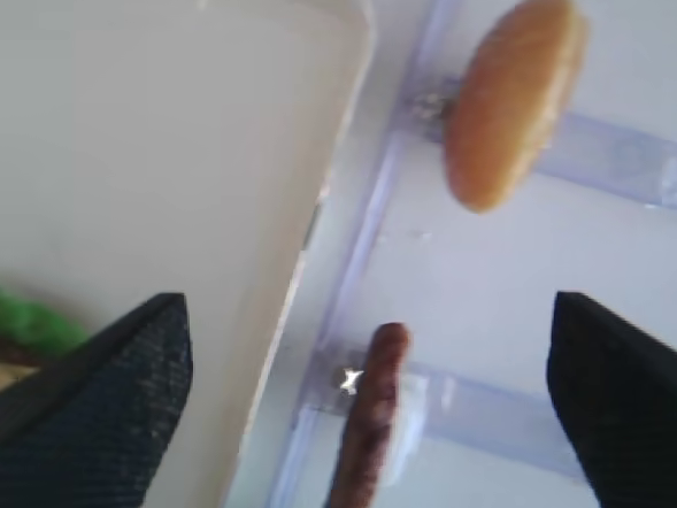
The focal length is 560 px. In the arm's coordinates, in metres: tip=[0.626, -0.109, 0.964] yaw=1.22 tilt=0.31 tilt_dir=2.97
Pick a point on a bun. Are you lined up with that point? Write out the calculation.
Bun: pixel (524, 66)
Going straight down, the gripper lands at: (386, 238)
Error right in the image ≈ 0.051 m
Error up in the image ≈ 0.073 m
Image right, in the arm's axes = (cos(yaw), sin(yaw)) = (cos(1.22), sin(1.22)) = (0.344, 0.939)
Image up, in the arm's axes = (-sin(yaw), cos(yaw)) = (-0.939, 0.344)
Move = error right × image right + error up × image up = 0.051 × (0.344, 0.939) + 0.073 × (-0.939, 0.344) = (-0.051, 0.073) m
Goal = tip + move = (0.626, -0.109) + (-0.051, 0.073) = (0.575, -0.036) m
Length of the move = √((-0.051)² + 0.073²) = 0.089 m
Lined up (within 0.02 m)? 0.089 ≥ 0.02, so no
